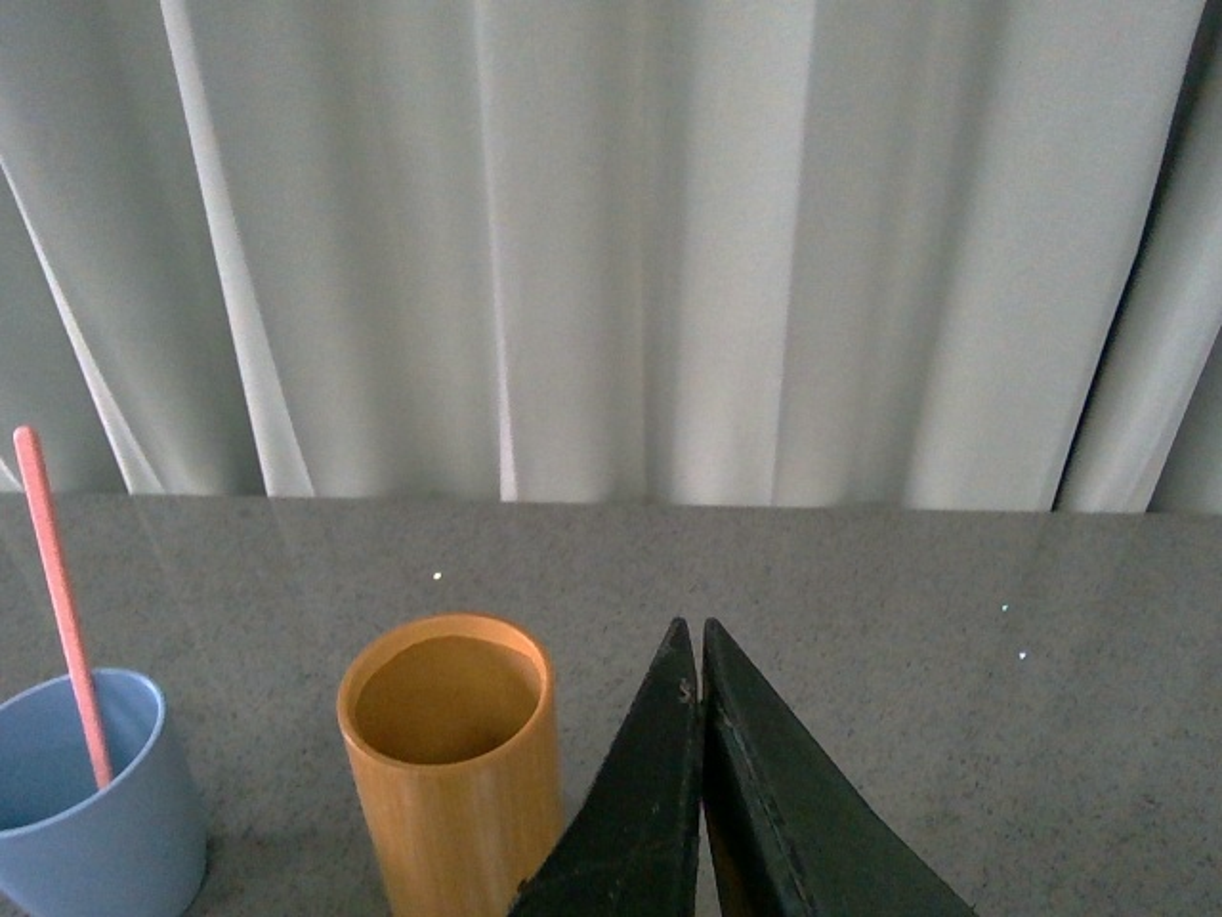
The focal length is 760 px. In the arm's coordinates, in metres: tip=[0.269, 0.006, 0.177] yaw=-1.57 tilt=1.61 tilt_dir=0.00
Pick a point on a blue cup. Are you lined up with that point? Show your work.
Blue cup: pixel (90, 851)
Going straight down, the gripper lands: below the image
Offset right in the image ≈ -0.211 m
Offset up in the image ≈ 0.106 m
Image right, in the arm's axes = (cos(yaw), sin(yaw)) = (cos(-1.57), sin(-1.57)) = (0.001, -1.000)
Image up, in the arm's axes = (-sin(yaw), cos(yaw)) = (1.000, 0.001)
Move = offset right · image right + offset up · image up = -0.211 · (0.001, -1.000) + 0.106 · (1.000, 0.001) = (0.106, 0.211) m
Target = tip + move = (0.269, 0.006) + (0.106, 0.211) = (0.375, 0.217) m
Length of the move = √(0.106² + 0.211²) = 0.236 m
Lined up (within 0.02 m)? 0.236 ≥ 0.02, so no
